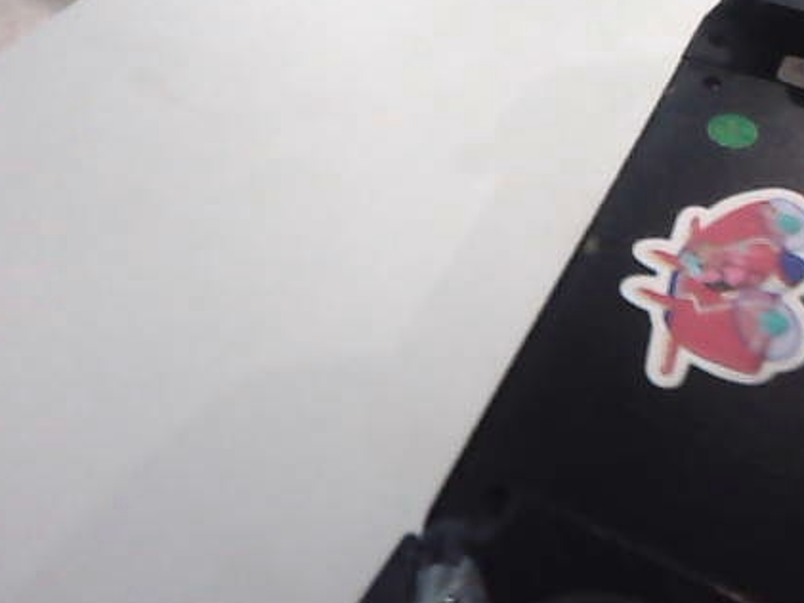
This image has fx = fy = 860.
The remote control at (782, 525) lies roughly 6.1 cm from the fingertips.
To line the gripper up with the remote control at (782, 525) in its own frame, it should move 4.9 cm right and 2.4 cm down.
